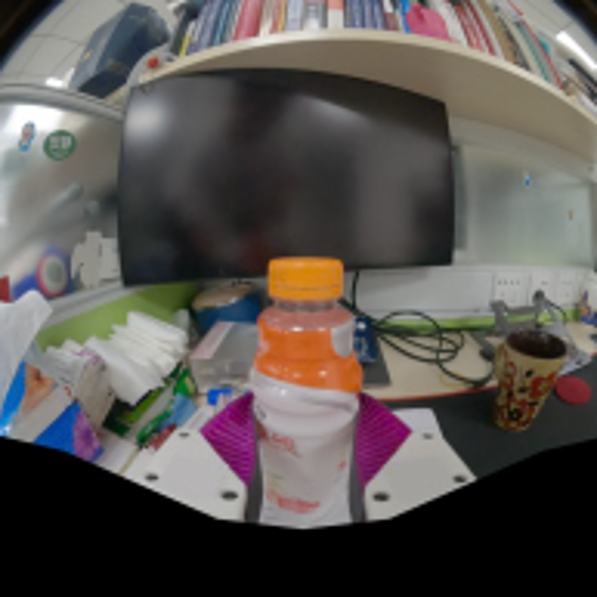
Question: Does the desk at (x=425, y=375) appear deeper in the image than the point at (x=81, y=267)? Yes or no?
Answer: yes

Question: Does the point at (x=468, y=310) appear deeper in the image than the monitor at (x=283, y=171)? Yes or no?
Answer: yes

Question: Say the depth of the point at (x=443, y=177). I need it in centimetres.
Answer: Maybe 38.8 centimetres.

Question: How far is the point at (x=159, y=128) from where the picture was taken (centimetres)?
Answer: 29.4 centimetres, roughly.

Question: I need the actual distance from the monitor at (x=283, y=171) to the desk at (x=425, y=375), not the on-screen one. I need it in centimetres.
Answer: Around 36.9 centimetres.

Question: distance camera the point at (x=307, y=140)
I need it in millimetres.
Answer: 341 millimetres or so.

